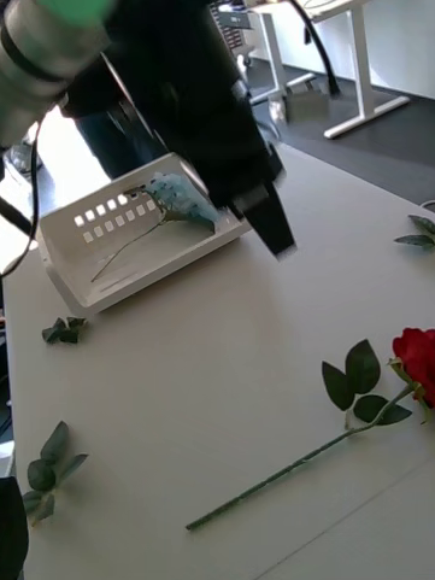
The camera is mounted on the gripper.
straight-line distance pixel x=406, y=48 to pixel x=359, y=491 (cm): 292.4
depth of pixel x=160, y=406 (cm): 63.2
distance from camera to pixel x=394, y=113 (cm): 280.6
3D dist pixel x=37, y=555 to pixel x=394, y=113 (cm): 294.5
